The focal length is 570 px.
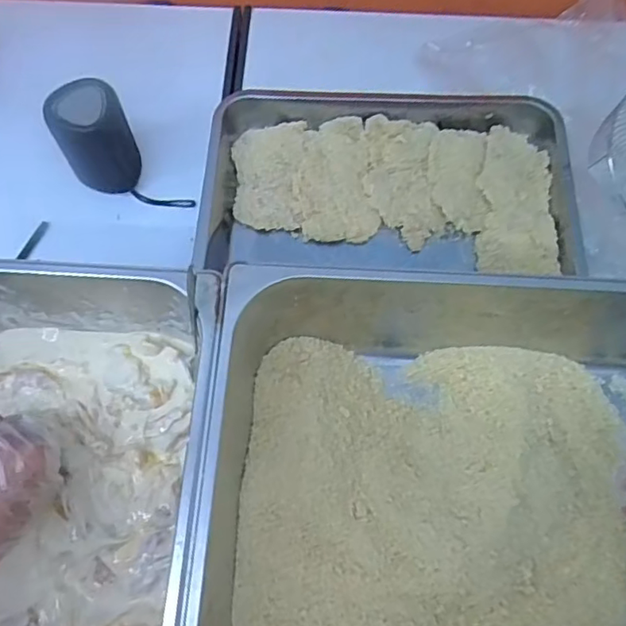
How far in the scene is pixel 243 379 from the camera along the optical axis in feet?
1.66

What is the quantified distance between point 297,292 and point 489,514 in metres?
0.25

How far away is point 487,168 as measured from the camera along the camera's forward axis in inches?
24.35

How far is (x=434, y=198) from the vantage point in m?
0.61

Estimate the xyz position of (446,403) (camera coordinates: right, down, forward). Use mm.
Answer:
(127, 86, 541)

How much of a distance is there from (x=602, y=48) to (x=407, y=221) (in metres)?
0.34

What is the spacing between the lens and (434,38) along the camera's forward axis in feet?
2.31

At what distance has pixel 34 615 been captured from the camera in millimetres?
435

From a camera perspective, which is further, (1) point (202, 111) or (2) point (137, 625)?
(1) point (202, 111)

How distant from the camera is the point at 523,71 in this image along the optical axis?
676 millimetres

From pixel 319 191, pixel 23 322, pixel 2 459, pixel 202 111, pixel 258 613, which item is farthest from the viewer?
pixel 202 111

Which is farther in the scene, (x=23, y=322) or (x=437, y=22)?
(x=437, y=22)

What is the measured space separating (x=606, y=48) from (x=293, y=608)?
0.70 meters

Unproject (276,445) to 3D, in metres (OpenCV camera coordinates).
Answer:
(-0.031, 0.113, 0.487)

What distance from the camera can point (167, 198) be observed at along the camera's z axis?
0.63 metres

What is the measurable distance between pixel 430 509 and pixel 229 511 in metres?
0.17

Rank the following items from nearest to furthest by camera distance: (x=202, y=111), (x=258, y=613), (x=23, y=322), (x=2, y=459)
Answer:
1. (x=2, y=459)
2. (x=258, y=613)
3. (x=23, y=322)
4. (x=202, y=111)

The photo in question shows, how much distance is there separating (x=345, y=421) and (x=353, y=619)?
6.14 inches

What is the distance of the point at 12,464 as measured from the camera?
0.40 meters

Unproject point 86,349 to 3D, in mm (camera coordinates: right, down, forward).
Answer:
(-207, 34, 521)

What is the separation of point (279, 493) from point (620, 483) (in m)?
0.26

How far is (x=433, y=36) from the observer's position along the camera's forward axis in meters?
0.71
